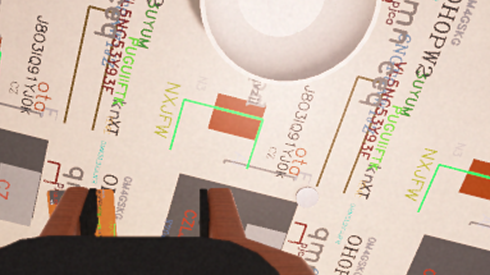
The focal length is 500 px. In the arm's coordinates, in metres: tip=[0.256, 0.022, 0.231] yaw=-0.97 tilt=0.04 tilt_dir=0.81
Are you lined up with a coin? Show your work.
Coin: pixel (306, 197)
Where the gripper would land: (172, 43)
Offset right in the image: about 0.106 m
Offset up in the image: about -0.123 m
Image right, in the arm's axes = (cos(yaw), sin(yaw)) = (cos(-0.97), sin(-0.97)) = (0.565, -0.825)
Image up, in the arm's axes = (-sin(yaw), cos(yaw)) = (0.825, 0.565)
Move = offset right * image right + offset up * image up = 0.106 * (0.565, -0.825) + (-0.123) * (0.825, 0.565) = (-0.042, -0.157) m
New position = tip + move = (0.256, 0.022) + (-0.042, -0.157) = (0.214, -0.135) m
Distance to move = sqrt((-0.042)^2 + (-0.157)^2) = 0.163 m
Lined up (within 0.02 m)? 0.163 >= 0.02, so no
